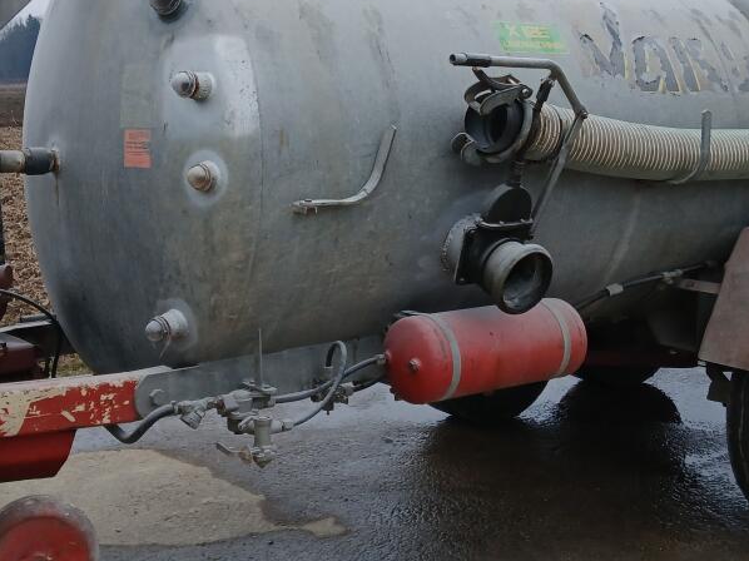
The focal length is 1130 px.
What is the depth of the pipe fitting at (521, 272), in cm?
335.9
